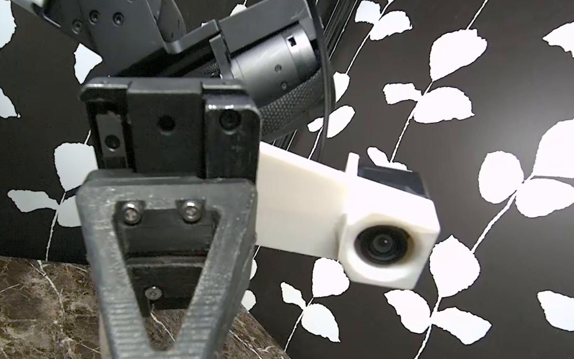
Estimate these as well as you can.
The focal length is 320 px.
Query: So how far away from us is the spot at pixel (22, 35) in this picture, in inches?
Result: 19.1 inches
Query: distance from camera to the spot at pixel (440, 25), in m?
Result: 0.814 meters
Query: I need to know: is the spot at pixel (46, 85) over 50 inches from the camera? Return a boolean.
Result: False
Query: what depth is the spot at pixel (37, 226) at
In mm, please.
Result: 561 millimeters
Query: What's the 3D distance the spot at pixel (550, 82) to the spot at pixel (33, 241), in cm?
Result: 97.7 centimeters
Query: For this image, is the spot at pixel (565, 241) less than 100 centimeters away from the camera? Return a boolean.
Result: True
